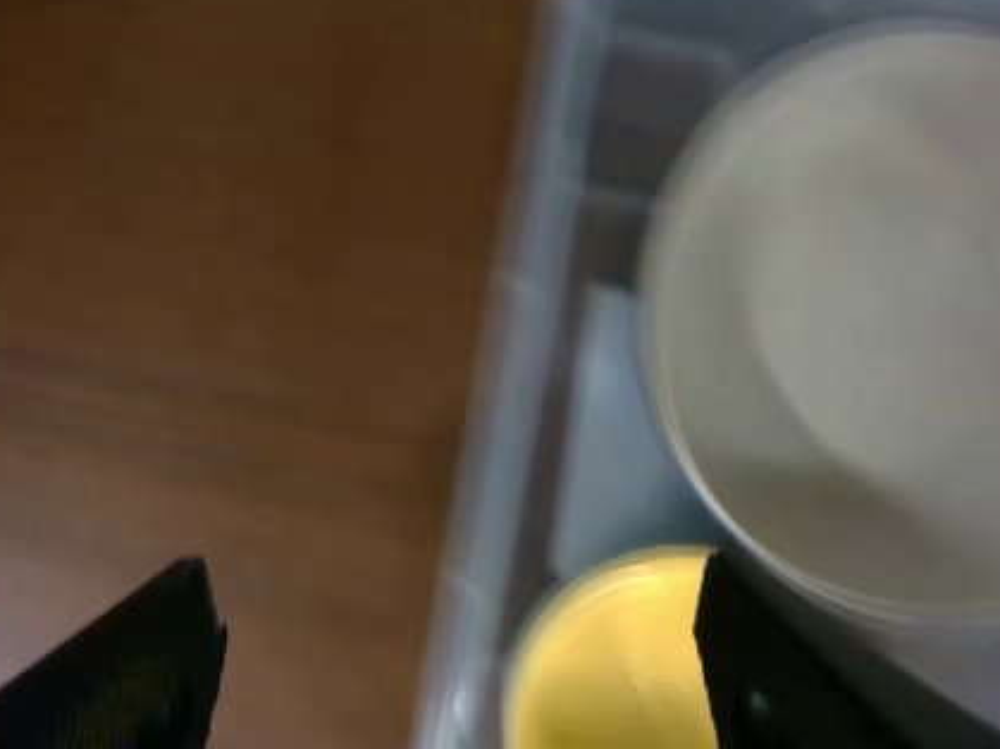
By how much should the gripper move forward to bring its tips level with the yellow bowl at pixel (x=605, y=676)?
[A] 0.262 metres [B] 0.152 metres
[B]
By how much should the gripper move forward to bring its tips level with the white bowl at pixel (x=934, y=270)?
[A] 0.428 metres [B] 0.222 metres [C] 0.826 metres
[B]
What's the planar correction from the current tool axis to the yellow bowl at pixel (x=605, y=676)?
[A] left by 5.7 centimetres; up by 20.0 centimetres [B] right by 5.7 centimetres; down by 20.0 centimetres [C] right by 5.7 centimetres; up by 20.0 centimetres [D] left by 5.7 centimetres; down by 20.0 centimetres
[B]
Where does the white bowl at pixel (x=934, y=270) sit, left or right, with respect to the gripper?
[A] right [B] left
[A]
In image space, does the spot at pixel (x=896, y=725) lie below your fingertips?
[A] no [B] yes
[B]
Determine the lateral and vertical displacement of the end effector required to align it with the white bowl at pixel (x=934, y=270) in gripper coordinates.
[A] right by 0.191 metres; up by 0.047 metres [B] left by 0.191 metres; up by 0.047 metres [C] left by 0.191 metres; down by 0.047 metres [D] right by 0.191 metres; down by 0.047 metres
[D]
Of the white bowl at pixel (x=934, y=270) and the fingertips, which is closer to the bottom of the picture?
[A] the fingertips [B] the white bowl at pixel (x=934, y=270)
[A]
